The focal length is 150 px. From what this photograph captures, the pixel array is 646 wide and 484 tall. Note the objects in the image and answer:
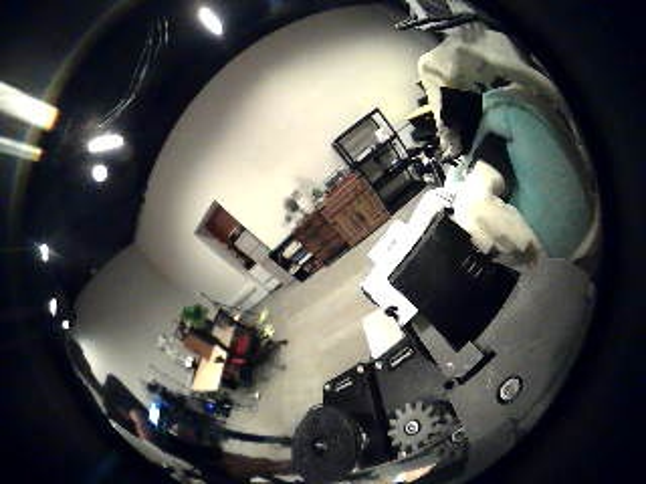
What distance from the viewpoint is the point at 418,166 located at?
6.950 ft

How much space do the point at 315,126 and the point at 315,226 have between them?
62.92 inches

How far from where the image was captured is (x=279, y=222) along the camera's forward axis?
103.37 inches

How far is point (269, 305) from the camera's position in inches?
120.98

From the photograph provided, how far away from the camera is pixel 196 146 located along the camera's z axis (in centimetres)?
190.1

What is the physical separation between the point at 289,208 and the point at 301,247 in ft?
2.201

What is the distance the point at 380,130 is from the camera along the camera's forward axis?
6.088 ft

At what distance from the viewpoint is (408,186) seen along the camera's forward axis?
2.510 metres

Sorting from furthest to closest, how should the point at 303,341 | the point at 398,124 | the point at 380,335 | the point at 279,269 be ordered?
the point at 279,269 > the point at 398,124 > the point at 303,341 > the point at 380,335

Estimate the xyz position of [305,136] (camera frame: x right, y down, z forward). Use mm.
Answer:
(-235, -1574, 2084)

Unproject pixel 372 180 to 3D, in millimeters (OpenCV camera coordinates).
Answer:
(880, -987, 2455)

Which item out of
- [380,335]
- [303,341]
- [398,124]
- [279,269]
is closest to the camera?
[380,335]

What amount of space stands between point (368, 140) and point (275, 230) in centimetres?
224.2

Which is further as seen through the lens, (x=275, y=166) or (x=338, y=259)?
(x=338, y=259)

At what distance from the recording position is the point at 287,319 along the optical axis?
2301 mm

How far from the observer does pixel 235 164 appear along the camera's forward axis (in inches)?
84.23

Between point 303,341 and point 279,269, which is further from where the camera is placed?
point 279,269

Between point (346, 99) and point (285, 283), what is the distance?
3610mm

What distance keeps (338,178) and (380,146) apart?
0.806m

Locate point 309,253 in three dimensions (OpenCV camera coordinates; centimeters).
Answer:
(-19.6, 26.5, 265.8)

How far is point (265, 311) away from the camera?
3.015m

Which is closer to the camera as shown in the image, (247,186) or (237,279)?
(247,186)

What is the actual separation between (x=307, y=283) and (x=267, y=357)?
4.724 feet
